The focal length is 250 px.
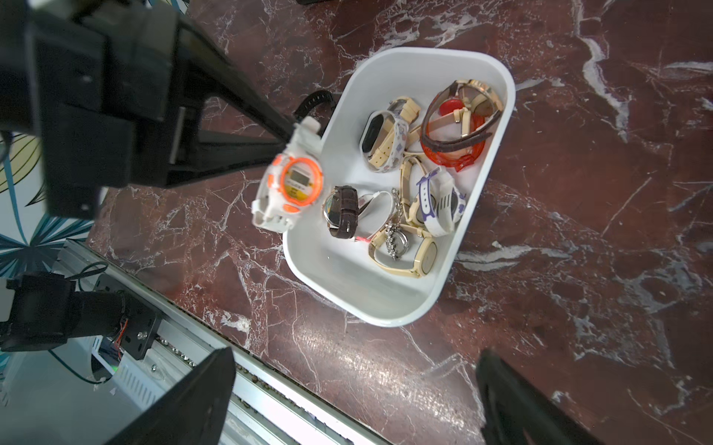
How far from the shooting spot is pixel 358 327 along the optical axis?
0.275 metres

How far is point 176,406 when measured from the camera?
0.068 meters

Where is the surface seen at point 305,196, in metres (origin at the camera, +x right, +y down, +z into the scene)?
(-0.025, -0.012, 0.144)

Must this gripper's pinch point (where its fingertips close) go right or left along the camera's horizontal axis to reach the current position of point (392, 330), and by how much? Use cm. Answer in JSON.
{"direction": "right", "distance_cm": 4.3}

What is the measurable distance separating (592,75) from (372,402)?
37.2 centimetres

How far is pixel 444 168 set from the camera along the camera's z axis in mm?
252

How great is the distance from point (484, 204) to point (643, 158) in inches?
5.04

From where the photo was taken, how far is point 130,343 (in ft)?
1.281

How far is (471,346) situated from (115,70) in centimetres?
28.3

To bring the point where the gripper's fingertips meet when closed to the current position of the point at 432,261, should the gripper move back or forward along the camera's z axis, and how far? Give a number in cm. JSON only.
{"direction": "forward", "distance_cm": 15.1}

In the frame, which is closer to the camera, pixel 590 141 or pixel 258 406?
pixel 590 141

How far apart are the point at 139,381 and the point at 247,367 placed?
0.660 ft

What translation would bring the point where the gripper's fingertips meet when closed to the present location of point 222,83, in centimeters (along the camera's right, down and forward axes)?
(-5.5, -10.4, 1.1)

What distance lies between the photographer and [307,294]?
0.307m

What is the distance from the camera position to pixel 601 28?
0.252 meters

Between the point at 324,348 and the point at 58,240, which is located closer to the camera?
the point at 324,348

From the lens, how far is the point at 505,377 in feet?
0.254

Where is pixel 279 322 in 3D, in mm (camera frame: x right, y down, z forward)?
(-88, 121, 313)

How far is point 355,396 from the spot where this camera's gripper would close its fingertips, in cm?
20.3

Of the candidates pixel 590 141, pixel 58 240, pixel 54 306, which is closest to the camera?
pixel 590 141

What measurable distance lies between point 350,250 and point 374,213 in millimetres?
50

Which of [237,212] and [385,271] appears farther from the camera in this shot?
[237,212]

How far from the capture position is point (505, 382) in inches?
3.02

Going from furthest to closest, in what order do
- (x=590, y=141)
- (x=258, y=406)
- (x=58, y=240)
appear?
1. (x=58, y=240)
2. (x=258, y=406)
3. (x=590, y=141)

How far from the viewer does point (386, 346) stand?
0.259 metres

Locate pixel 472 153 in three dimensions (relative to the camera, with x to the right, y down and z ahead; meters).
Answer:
(0.120, -0.059, 0.244)

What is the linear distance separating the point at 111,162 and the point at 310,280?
174mm
